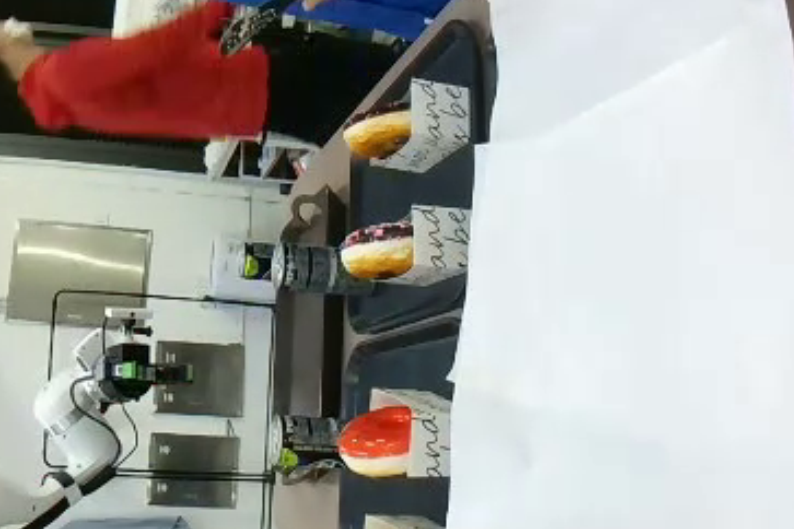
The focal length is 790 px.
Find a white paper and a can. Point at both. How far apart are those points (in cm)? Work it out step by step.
White paper: pixel (438, 103), depth ≈ 63.3 cm
Can: pixel (302, 438), depth ≈ 103.5 cm
Offset in the image plane ≈ 33.8 cm
Depth offset = 103.5 - 63.3 = 40.2 cm
Distance = sqrt(offset in the image plane^2 + depth offset^2) = sqrt(33.8^2 + 40.2^2) = 52.5 cm
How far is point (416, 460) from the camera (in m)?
0.62
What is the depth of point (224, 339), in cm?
479.0
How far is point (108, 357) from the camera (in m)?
1.21
